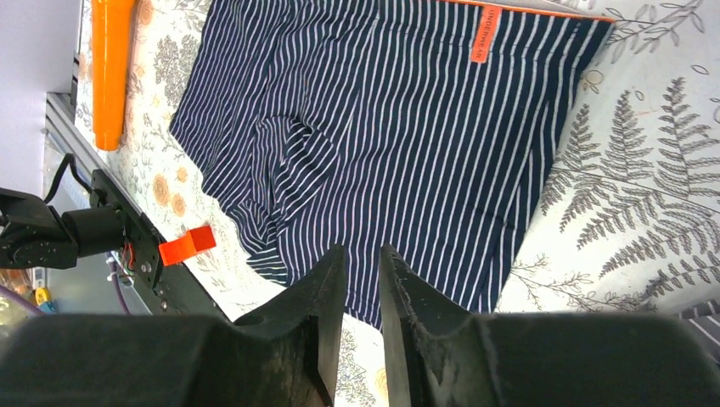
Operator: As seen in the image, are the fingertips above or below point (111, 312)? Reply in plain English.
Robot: The fingertips appear above point (111, 312) in the image.
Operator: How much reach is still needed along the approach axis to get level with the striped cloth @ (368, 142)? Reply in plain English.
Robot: The approach-axis offset between the TCP and the striped cloth @ (368, 142) is 4.8 in.
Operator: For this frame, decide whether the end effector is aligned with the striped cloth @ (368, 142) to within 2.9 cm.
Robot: no
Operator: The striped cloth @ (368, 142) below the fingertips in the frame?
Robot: No.
